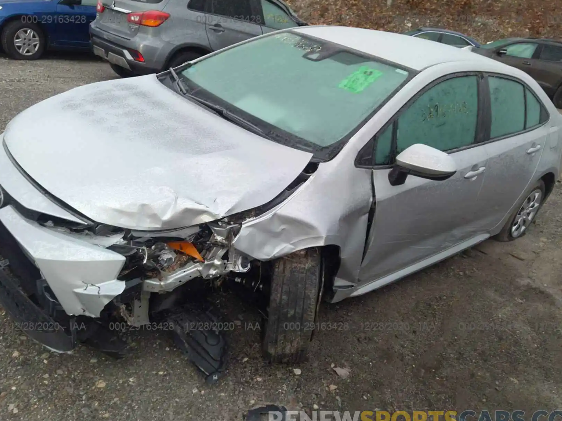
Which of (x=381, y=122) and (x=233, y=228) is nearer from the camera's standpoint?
(x=233, y=228)

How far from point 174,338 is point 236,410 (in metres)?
0.50

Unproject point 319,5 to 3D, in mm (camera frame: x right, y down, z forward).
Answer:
(1245, -6704, 16204)

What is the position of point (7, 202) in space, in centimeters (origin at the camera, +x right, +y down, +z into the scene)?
(-127, -4, 232)

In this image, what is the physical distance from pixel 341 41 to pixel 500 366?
2.32 meters

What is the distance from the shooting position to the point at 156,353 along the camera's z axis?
2.69 meters

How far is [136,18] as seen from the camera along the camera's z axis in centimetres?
630

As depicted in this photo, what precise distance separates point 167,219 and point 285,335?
898mm

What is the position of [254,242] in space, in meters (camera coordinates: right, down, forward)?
(-0.12, 0.14, 2.29)

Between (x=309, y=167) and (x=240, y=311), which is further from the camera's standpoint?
(x=240, y=311)

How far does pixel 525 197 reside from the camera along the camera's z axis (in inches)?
164

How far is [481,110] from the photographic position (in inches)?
131

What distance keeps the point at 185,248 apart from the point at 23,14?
6.71m

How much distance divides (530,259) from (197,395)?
328 centimetres

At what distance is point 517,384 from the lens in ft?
9.86

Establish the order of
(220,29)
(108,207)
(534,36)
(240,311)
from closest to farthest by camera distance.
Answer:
(108,207) → (240,311) → (220,29) → (534,36)

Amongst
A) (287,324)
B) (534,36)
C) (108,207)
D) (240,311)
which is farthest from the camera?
(534,36)

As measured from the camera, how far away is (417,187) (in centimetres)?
289

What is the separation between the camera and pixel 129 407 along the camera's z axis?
238 cm

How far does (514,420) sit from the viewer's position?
2767 millimetres

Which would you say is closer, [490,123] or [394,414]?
[394,414]

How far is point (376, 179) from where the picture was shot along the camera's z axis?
2691 millimetres

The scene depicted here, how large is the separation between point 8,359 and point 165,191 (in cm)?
122
